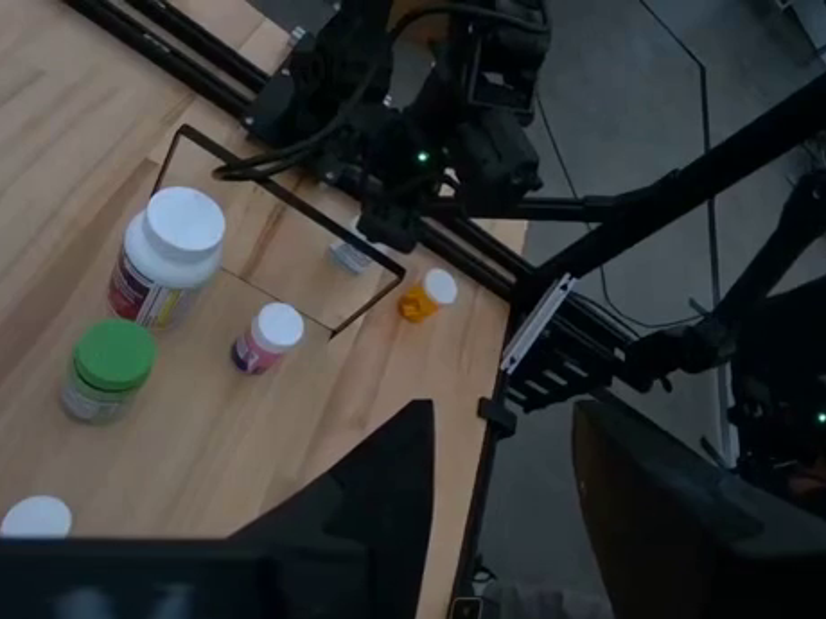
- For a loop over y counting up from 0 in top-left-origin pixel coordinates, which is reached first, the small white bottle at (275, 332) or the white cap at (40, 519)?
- The small white bottle.
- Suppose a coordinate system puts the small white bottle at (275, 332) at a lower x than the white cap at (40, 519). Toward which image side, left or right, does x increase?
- Left.
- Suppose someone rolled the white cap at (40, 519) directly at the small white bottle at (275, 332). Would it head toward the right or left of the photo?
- Right.
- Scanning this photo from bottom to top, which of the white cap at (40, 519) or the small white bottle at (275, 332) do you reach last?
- The small white bottle.
